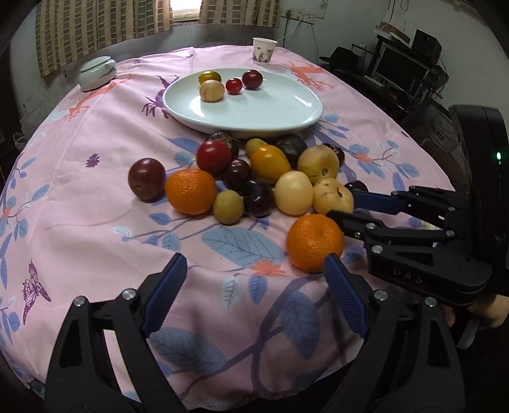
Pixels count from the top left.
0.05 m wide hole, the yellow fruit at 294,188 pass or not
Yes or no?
yes
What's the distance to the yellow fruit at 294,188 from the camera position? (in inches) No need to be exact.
7
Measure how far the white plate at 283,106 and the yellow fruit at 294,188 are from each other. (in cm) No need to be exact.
21
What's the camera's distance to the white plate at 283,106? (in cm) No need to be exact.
31
